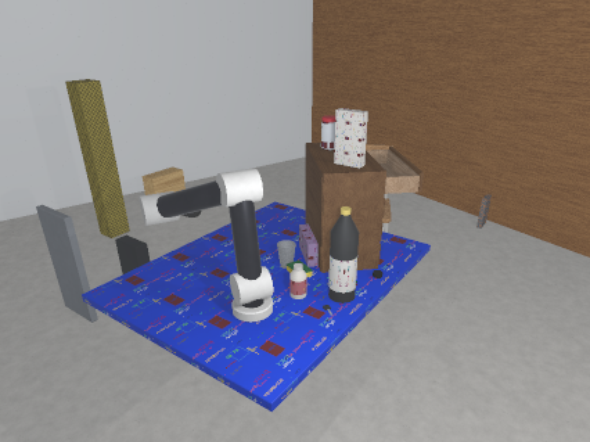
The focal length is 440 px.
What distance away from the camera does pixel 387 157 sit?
5.994 ft

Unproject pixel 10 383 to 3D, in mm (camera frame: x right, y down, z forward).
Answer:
(-1439, 824, 2258)

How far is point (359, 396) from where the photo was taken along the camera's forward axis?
2130 millimetres

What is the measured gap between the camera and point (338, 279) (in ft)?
4.541

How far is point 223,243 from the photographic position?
1.814 meters

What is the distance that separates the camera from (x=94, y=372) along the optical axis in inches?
91.36

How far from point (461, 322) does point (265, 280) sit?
179.7 centimetres

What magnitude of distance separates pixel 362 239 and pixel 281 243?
29.9 cm

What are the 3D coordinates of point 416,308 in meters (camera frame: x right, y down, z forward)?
(0.779, 0.561, 2.798)

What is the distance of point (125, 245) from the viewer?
2.414 metres

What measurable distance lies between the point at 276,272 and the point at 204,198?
438 millimetres

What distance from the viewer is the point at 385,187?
4.970 feet

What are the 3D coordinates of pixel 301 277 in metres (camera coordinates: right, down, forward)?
(0.021, 0.183, 1.410)

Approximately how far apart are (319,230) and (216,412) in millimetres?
1092

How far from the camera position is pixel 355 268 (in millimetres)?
1383

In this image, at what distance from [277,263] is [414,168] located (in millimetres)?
601

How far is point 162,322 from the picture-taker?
1339mm
